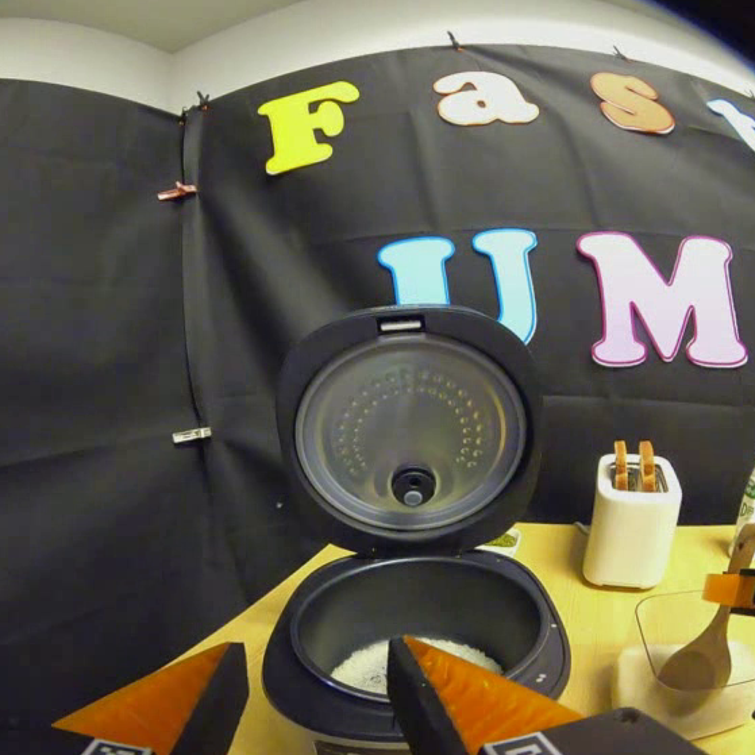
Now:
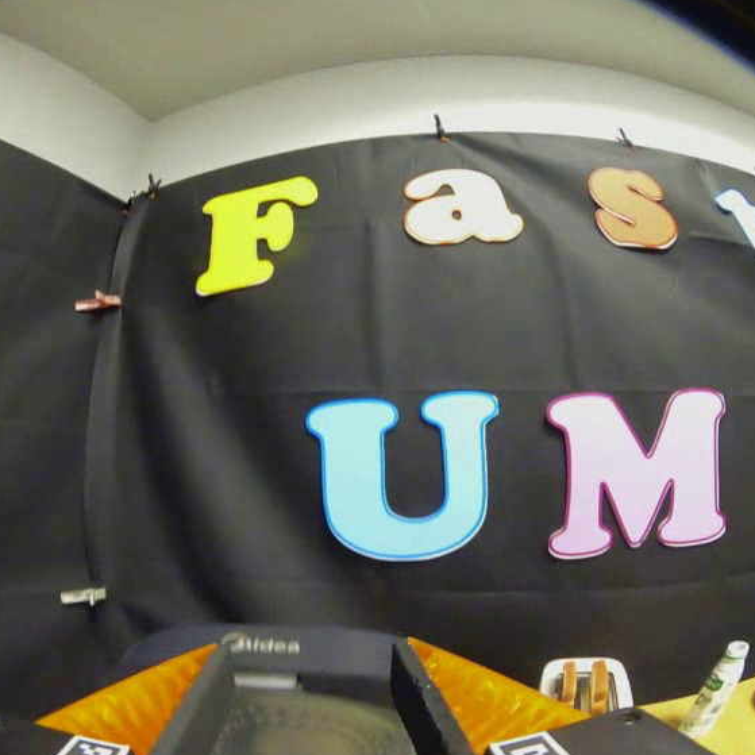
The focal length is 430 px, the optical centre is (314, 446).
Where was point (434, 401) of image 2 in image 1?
[483, 236]
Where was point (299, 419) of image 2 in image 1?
[371, 256]
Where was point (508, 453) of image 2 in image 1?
[549, 276]
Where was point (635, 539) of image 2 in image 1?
[667, 354]
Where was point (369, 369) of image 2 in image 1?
[426, 215]
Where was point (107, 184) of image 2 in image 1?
[159, 104]
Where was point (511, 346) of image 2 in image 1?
[541, 197]
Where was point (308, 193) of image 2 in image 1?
[351, 93]
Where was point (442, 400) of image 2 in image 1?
[489, 235]
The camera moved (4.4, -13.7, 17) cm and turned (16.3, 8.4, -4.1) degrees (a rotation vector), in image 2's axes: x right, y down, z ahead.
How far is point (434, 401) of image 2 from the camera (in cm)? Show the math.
Match in image 1: (483, 236)
Lens distortion: too large to triangulate
Depth by eye ≈ 68.9 cm
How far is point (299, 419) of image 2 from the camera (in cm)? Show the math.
Match in image 1: (371, 256)
Lens distortion: too large to triangulate
Depth by eye ≈ 75.2 cm
